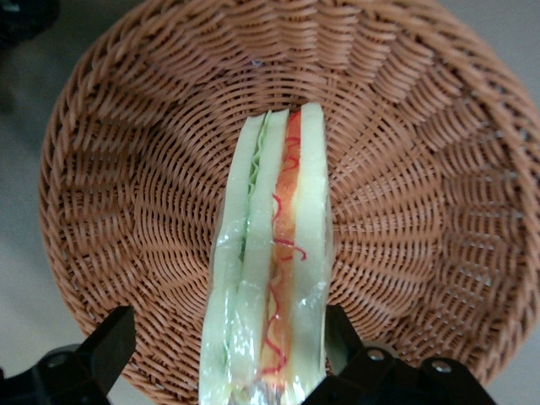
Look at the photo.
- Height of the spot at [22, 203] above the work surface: 0 centimetres
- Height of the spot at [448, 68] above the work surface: 5 centimetres
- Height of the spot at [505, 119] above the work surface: 6 centimetres
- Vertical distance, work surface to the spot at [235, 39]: 3 centimetres
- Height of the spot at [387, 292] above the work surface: 2 centimetres
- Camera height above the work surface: 22 centimetres
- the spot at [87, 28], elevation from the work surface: 0 centimetres
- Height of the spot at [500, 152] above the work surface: 5 centimetres
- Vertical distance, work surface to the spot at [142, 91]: 3 centimetres
